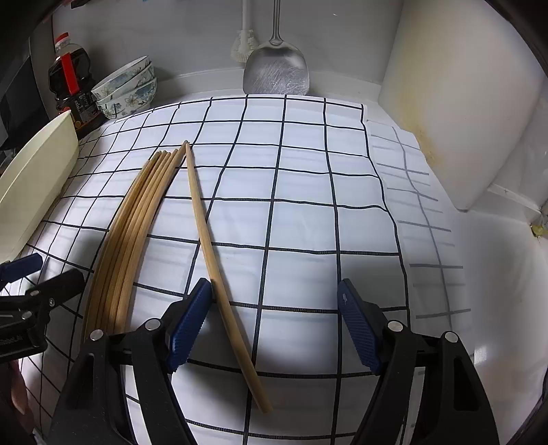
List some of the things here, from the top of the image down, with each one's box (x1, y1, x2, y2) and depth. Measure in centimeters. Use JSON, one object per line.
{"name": "metal spatula", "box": [243, 0, 309, 95], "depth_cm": 21.3}
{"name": "floral ceramic bowl", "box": [97, 63, 155, 106], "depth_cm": 21.6}
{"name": "floral ceramic bowl", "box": [97, 77, 157, 120], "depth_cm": 23.0}
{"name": "white checkered cloth", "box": [3, 96, 473, 445], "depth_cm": 15.9}
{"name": "wooden chopstick", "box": [113, 141, 188, 333], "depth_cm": 18.4}
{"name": "wooden chopstick", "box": [185, 143, 272, 414], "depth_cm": 8.3}
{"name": "wooden chopstick", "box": [101, 151, 171, 334], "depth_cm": 11.0}

